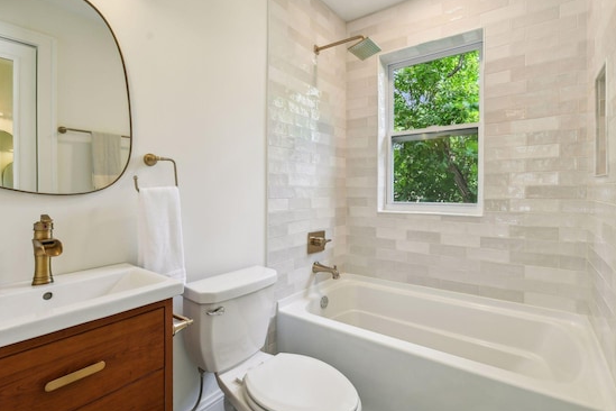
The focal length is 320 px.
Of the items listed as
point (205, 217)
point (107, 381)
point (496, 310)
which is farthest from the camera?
point (496, 310)

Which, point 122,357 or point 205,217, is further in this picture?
point 205,217

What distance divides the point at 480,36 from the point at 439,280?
1731mm

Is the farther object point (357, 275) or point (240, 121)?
point (357, 275)

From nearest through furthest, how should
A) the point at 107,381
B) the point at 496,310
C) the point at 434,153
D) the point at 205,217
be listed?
the point at 107,381
the point at 205,217
the point at 496,310
the point at 434,153

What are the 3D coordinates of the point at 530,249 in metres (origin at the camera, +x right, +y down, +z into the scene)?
(1.38, 0.27, 1.93)

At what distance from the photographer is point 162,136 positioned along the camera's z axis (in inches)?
58.7

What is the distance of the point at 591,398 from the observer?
1170 millimetres

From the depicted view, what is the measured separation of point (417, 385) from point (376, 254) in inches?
44.9

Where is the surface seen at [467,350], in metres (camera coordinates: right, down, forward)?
(1.04, 0.95, 2.06)

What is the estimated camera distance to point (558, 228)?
1.84 metres

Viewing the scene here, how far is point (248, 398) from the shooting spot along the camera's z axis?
132 centimetres

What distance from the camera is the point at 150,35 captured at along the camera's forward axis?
4.69ft

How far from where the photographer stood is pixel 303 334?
75.2 inches

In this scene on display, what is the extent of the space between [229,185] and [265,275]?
1.77 feet

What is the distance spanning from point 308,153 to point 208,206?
0.88 meters

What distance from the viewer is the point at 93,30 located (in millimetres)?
1261

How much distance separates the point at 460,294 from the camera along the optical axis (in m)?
2.17

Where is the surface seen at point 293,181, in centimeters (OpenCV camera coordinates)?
(-10, -17, 217)

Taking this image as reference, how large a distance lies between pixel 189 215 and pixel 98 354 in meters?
0.79

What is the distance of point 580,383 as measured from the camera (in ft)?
4.17

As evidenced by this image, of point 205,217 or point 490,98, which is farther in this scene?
point 490,98

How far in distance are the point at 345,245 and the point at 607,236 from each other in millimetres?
1700
